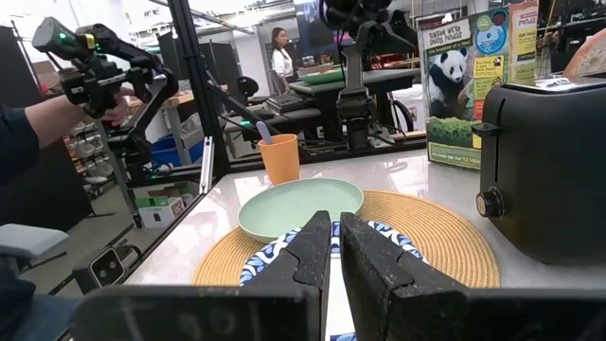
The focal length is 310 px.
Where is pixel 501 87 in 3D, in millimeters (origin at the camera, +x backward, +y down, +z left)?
(-346, -96, -222)

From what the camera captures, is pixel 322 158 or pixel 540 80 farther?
pixel 322 158

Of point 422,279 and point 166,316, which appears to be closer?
point 166,316

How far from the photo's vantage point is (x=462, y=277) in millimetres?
318

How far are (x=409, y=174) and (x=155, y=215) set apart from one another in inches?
134.54

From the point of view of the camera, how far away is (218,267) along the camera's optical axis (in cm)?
41.2

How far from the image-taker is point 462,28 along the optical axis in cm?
49.9

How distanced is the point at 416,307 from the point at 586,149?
0.318 meters

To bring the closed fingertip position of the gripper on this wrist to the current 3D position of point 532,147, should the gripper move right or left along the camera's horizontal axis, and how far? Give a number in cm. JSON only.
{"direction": "right", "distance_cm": 20.7}

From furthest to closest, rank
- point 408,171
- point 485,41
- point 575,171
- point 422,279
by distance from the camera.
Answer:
point 408,171, point 485,41, point 575,171, point 422,279

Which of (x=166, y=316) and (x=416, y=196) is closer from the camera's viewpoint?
(x=166, y=316)

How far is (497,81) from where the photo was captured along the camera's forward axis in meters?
0.476

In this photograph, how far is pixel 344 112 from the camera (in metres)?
0.760

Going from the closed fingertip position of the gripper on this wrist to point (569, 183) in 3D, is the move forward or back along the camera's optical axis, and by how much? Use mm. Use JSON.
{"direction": "forward", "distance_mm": 173}

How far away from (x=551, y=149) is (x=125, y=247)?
56.5 centimetres

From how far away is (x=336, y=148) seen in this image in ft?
2.746

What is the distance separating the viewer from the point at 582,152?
27.1cm

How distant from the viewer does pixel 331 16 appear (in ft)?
2.150

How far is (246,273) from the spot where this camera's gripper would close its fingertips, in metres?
0.237

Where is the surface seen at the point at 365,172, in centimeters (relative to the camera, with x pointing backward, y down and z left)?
(-67.2, 0.2, -12.9)

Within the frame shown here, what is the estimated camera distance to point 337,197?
543 millimetres

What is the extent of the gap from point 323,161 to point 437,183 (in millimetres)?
319

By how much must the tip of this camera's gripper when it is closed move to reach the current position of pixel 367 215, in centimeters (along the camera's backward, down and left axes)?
(-37.0, 4.9, -8.5)

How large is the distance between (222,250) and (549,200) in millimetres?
404

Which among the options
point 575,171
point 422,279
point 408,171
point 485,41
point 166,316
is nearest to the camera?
point 166,316

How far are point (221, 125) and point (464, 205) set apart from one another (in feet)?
1.997

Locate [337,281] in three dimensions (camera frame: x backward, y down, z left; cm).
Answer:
(-33.5, 12.0, -3.4)
